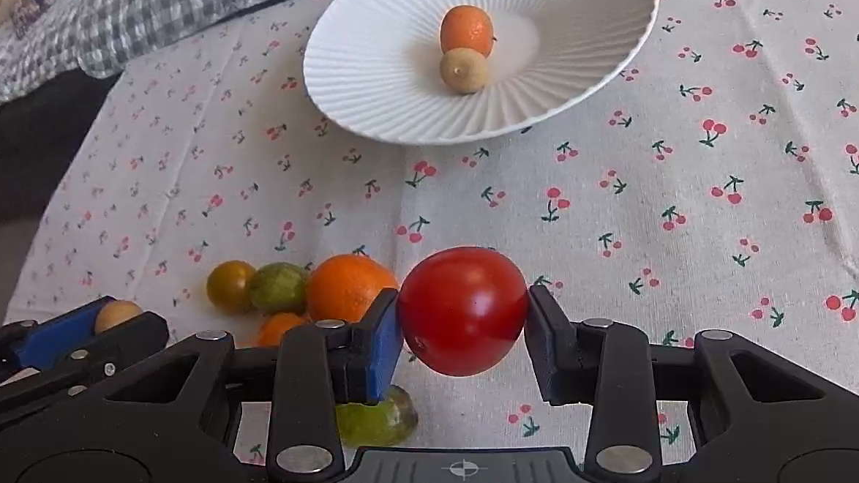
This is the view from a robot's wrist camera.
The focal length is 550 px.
What's the as-the-crow-flies distance from the red tomato located at [464, 311] to the small tan fruit located at [462, 71]?
1: 19.2 cm
2: 35.0 cm
1
which one is more distant the red tomato or the green fruit located at [377, 421]
1: the red tomato
2: the green fruit
2
Determine whether the small tan fruit located at [462, 71] is narrower than 1.6 cm.
1: No
2: Yes
1
How far away from the viewer does the white ribbed bowl sit?
1: 17.5 cm
2: 62.0 cm
3: 32.9 cm
4: 9.3 cm
3
